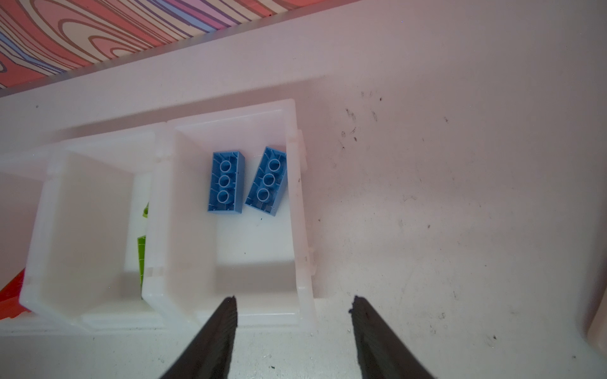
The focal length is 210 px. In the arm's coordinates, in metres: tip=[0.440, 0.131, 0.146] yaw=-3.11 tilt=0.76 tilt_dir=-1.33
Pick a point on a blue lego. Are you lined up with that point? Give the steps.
Blue lego: at (268, 186)
Going straight down, the gripper lands at: (304, 288)
Gap right in the picture ≈ -0.041 m
Gap up in the picture ≈ 0.084 m
Picture right, in the arm's axes = (cos(yaw), sin(yaw)) = (cos(-3.11), sin(-3.11)) = (-1.000, -0.032)
Picture up, in the arm's axes = (-sin(yaw), cos(yaw)) = (0.032, -1.000)
Move = gap right * picture right + gap up * picture up = -0.041 * (-1.000, -0.032) + 0.084 * (0.032, -1.000) = (0.044, -0.083) m
New position = tip + move = (0.440, 0.131) + (0.044, -0.083) = (0.484, 0.048) m
Distance to move = sqrt(0.044^2 + (-0.083)^2) = 0.094 m
Lined up (within 0.02 m)? 0.094 >= 0.02, so no
